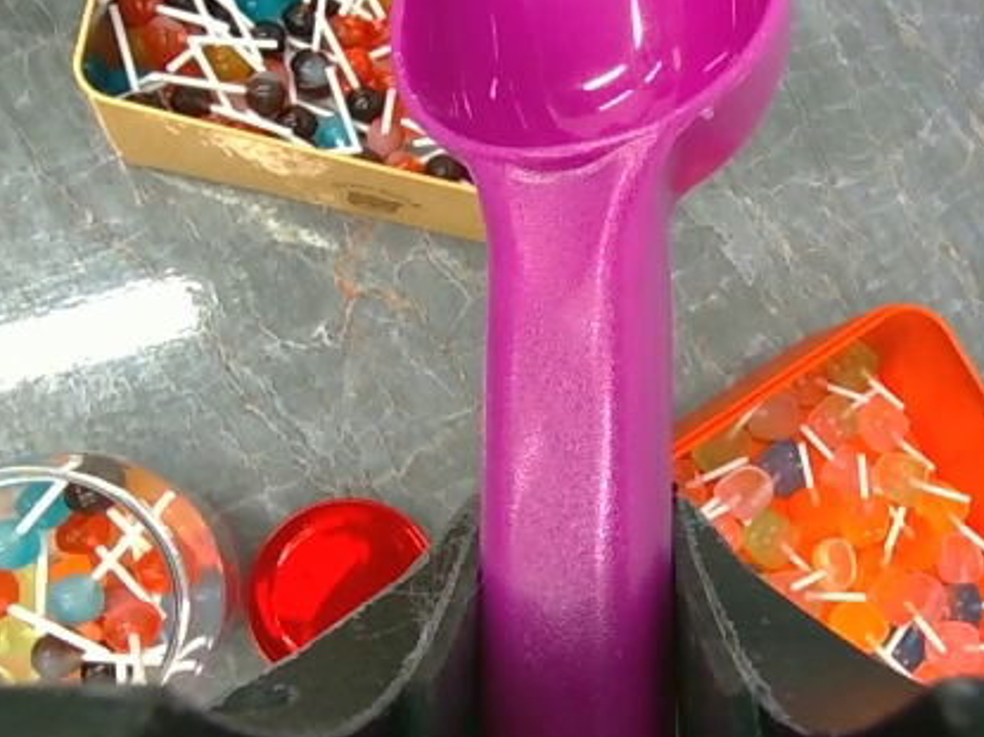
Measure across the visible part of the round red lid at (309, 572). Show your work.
True size ≈ 5.8 cm
Edges: (250, 614), (397, 511)
Size in the image = √((397 − 250)² + (614 − 511)²) = 179 px
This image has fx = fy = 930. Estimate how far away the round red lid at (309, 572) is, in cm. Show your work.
Distance = focal length × true size / size in the image = 930 × 5.8 / 179 = 30.1 cm
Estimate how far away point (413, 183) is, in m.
0.306
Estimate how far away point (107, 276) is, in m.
0.316
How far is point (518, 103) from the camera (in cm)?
14.8
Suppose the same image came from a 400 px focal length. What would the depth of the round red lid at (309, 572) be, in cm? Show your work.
Distance = focal length × true size / size in the image = 400 × 5.8 / 179 = 13.0 cm
